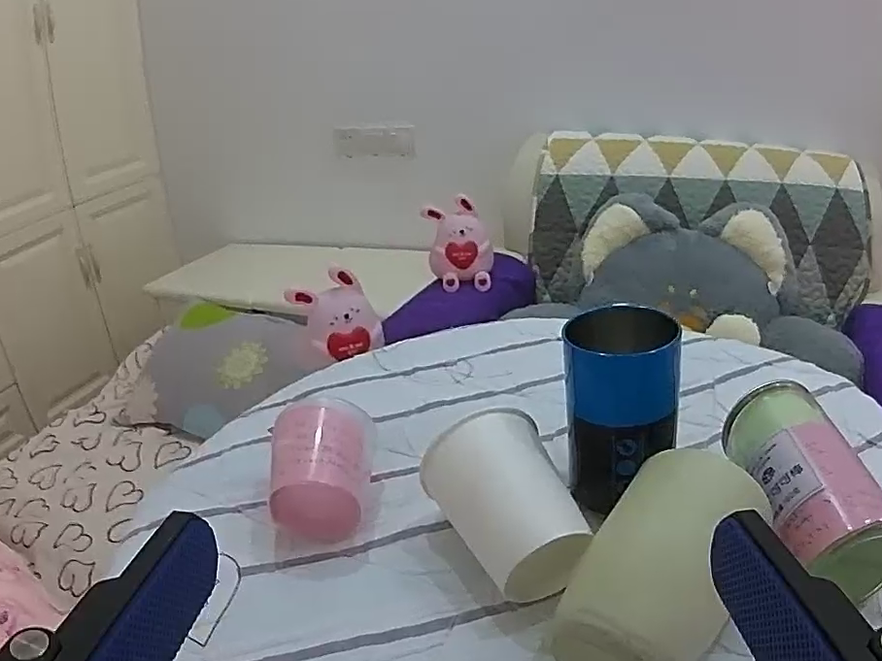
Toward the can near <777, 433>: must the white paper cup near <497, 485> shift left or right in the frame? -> right
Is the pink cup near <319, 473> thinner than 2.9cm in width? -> nope
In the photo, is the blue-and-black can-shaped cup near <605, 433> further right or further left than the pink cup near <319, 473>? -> right
